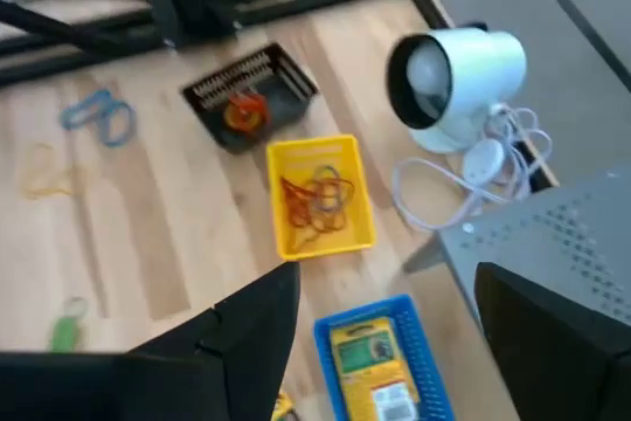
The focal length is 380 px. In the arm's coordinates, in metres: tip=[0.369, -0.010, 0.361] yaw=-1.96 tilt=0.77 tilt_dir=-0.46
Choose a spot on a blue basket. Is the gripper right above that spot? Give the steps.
Blue basket: at (394, 308)
Going straight down, the gripper lands at: (339, 351)
Offset right in the picture ≈ 0.063 m
Offset up in the picture ≈ 0.047 m
Picture right, in the arm's axes = (cos(yaw), sin(yaw)) = (cos(-1.96), sin(-1.96)) = (-0.379, -0.925)
Picture up, in the arm's axes = (-sin(yaw), cos(yaw)) = (0.925, -0.379)
Move = offset right × picture right + offset up × picture up = 0.063 × (-0.379, -0.925) + 0.047 × (0.925, -0.379) = (0.020, -0.076) m
New position = tip + move = (0.369, -0.010) + (0.020, -0.076) = (0.389, -0.086) m
Distance to move = √(0.020² + (-0.076)²) = 0.079 m
Lined up (within 0.02 m)? 0.079 ≥ 0.02, so no
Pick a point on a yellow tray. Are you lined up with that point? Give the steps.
Yellow tray: at (298, 157)
Going straight down, the gripper lands at: (339, 351)
Offset right in the picture ≈ -0.059 m
Offset up in the picture ≈ 0.245 m
Picture right, in the arm's axes = (cos(yaw), sin(yaw)) = (cos(-1.96), sin(-1.96)) = (-0.379, -0.925)
Picture up, in the arm's axes = (-sin(yaw), cos(yaw)) = (0.925, -0.379)
Move = offset right × picture right + offset up × picture up = -0.059 × (-0.379, -0.925) + 0.245 × (0.925, -0.379) = (0.249, -0.038) m
New position = tip + move = (0.369, -0.010) + (0.249, -0.038) = (0.618, -0.048) m
Distance to move = √(0.249² + (-0.038)²) = 0.252 m
Lined up (within 0.02 m)? 0.252 ≥ 0.02, so no
